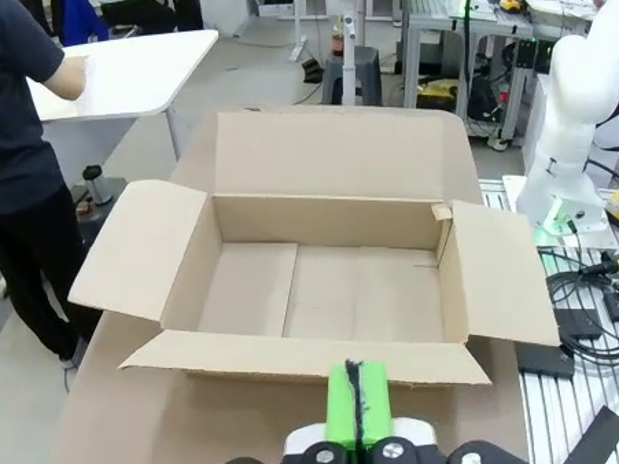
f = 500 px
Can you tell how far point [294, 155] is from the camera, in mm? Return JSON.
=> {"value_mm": 722}
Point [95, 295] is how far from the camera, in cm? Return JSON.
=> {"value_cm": 56.0}
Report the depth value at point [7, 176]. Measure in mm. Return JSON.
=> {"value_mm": 1031}
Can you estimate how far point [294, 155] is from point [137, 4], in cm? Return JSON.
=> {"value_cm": 336.9}
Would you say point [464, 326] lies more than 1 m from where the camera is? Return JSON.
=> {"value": false}
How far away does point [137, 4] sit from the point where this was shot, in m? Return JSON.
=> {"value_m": 3.374}
